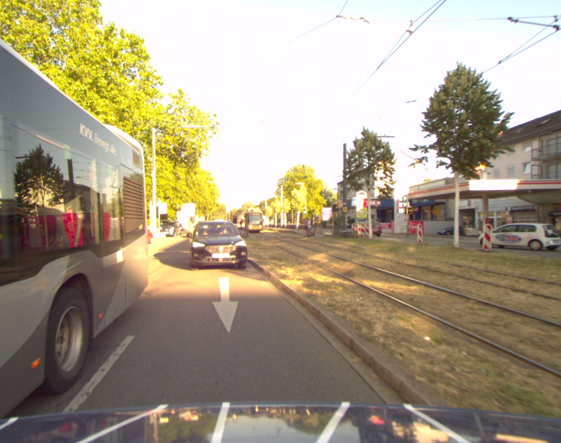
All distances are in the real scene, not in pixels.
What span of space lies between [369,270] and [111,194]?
32.0 ft

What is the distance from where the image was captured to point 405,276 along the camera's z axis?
11.3 metres

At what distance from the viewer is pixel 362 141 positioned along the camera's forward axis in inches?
1058

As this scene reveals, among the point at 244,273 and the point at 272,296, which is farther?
the point at 244,273

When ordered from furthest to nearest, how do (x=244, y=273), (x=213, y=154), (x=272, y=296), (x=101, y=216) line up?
(x=213, y=154), (x=244, y=273), (x=272, y=296), (x=101, y=216)

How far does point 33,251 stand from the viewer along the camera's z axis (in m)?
2.81

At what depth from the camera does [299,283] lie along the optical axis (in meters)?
9.12

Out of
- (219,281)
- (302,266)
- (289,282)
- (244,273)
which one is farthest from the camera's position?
(302,266)

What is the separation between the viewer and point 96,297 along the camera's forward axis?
12.2ft

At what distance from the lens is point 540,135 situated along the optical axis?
45.4 m

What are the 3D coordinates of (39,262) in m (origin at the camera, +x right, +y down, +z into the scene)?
(-2.14, 0.36, 2.82)

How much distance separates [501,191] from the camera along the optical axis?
122 ft

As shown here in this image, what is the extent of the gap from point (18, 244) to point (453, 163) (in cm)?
1711

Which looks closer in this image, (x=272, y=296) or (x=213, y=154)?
(x=272, y=296)

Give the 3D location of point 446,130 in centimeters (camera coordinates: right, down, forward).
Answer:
(713, -403, 1715)

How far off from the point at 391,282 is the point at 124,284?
741cm

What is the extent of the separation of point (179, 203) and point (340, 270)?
193 ft

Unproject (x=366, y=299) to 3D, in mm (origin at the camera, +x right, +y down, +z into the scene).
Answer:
(1723, 1645, 7780)

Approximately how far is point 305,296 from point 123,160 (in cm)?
450

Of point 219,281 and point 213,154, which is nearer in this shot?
point 219,281

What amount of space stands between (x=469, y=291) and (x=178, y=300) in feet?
22.3

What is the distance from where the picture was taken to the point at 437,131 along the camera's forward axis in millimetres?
16819

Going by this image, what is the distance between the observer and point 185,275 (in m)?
10.9
